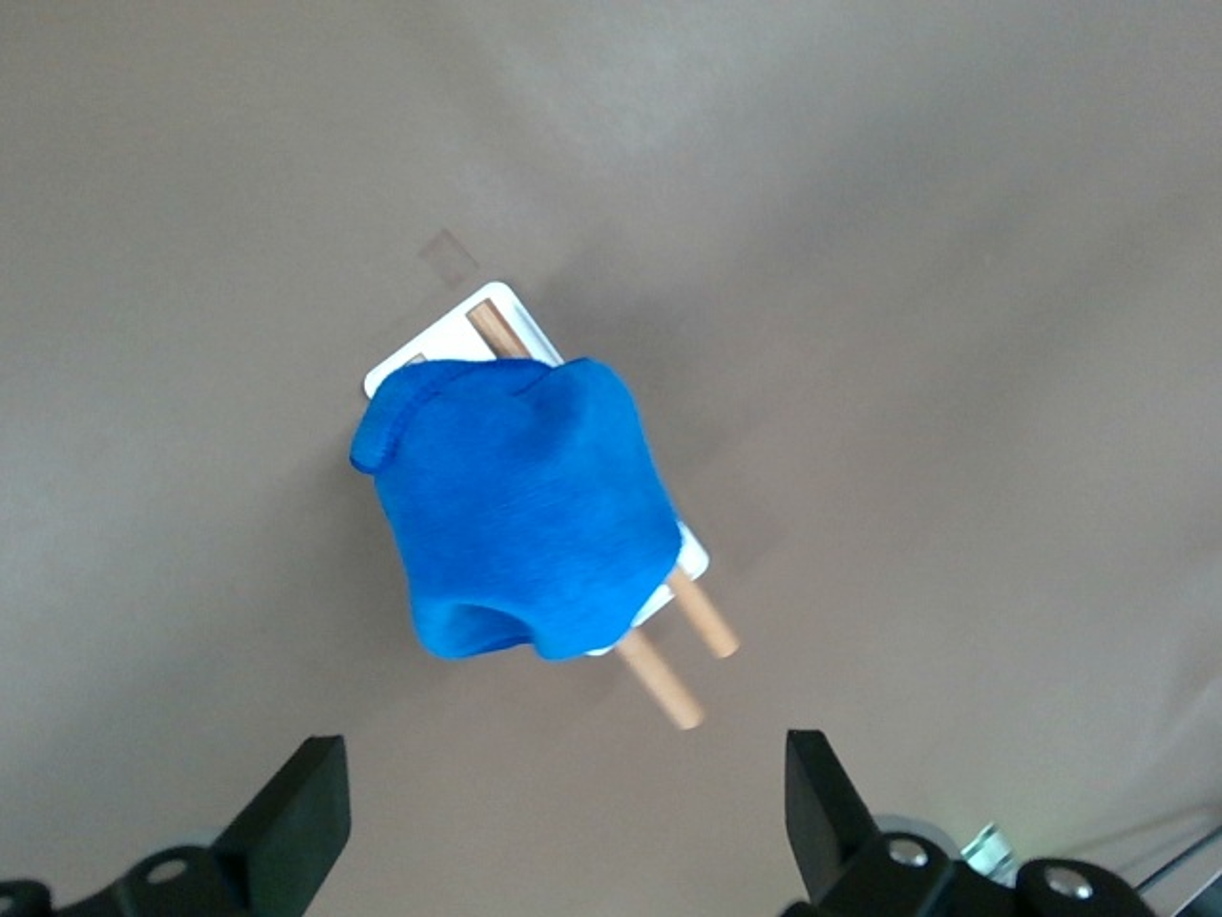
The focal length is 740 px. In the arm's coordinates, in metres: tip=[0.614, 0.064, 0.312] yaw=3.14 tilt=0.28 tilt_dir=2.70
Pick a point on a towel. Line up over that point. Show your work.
Towel: at (520, 509)
Going straight down, the gripper lands at: (504, 557)
Gap right in the image ≈ 0.008 m
Gap up in the image ≈ 0.017 m
Image right, in the arm's axes = (cos(yaw), sin(yaw)) = (cos(3.14), sin(3.14)) = (-1.000, 0.002)
Image up, in the arm's axes = (-sin(yaw), cos(yaw)) = (-0.002, -1.000)
Move = gap right × image right + gap up × image up = 0.008 × (-1.000, 0.002) + 0.017 × (-0.002, -1.000) = (-0.008, -0.017) m
Target = tip + move = (0.614, 0.064) + (-0.008, -0.017) = (0.606, 0.047) m
Distance to move = √((-0.008)² + (-0.017)²) = 0.019 m
Lined up to begin with (within 0.02 m)? 0.019 < 0.02, so yes
